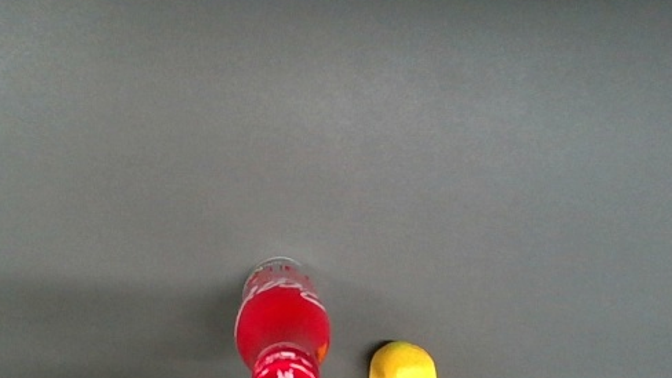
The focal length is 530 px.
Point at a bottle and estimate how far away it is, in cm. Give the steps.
Pixel: (281, 331)
Edge pixels: (235, 329), (327, 347)
Apparent size = sqrt((327 - 235)^2 + (347 - 329)^2) = 94 px
Real size ≈ 4.7 cm
Distance from the camera = focal length * real size / apparent size = 530 * 4.7 / 94 = 26.5 cm
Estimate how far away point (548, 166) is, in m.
0.38
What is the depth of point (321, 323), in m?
0.27
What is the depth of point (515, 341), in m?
0.40
